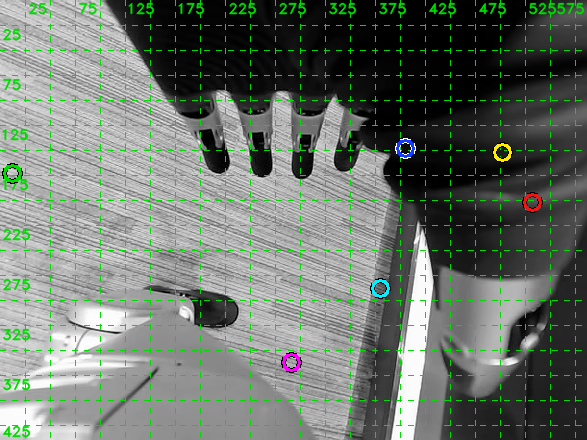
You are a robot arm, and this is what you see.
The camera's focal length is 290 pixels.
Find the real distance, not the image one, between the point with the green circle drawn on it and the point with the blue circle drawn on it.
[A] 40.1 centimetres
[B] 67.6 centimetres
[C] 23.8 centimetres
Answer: [B] 67.6 centimetres
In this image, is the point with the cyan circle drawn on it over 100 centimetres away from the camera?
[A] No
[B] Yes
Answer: [A] No
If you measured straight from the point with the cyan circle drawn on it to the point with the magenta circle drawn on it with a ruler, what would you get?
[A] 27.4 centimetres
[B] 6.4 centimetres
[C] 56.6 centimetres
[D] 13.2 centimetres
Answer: [A] 27.4 centimetres
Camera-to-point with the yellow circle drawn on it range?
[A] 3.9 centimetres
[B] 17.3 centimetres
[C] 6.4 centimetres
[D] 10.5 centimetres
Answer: [C] 6.4 centimetres
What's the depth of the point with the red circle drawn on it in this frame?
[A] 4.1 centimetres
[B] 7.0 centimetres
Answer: [B] 7.0 centimetres
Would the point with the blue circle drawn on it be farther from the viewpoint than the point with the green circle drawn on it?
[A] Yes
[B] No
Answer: [B] No
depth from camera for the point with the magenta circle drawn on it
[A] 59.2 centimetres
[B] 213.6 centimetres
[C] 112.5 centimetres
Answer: [A] 59.2 centimetres
